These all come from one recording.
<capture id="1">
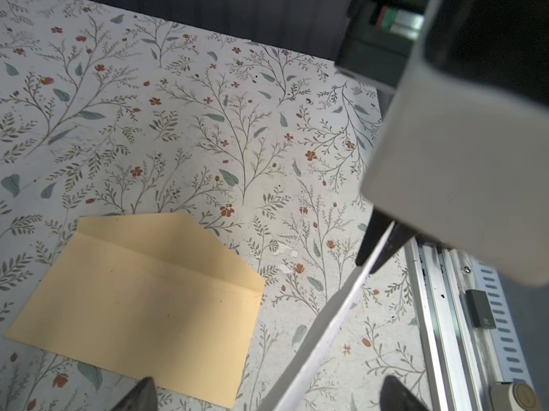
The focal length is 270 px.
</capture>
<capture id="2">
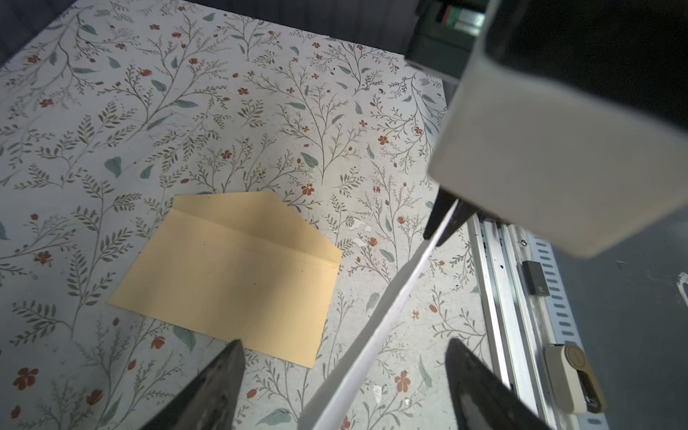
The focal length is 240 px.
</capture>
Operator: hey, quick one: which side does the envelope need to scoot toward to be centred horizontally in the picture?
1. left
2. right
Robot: 2
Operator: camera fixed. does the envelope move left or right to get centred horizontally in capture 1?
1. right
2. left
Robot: 1
